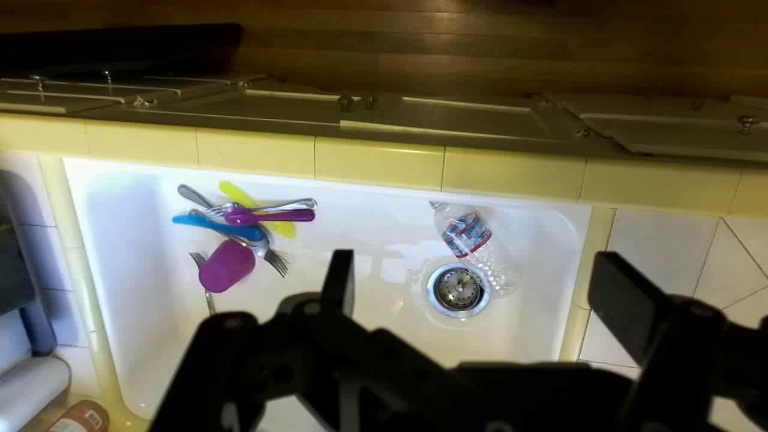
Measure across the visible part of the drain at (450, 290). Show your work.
Physical size ≈ 9.8 cm
Edge pixels: (426, 290), (483, 290)
Apparent size = 483 - 426 = 57 px
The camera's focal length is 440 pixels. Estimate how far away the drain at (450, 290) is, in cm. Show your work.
Depth = focal length · physical size / apparent size = 440 · 9.8 / 57 = 75.6 cm
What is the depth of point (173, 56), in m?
1.20
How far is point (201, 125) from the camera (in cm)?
55.6
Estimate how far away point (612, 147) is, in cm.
56.2
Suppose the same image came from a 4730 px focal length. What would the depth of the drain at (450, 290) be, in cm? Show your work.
Depth = focal length · physical size / apparent size = 4730 · 9.8 / 57 = 813.2 cm
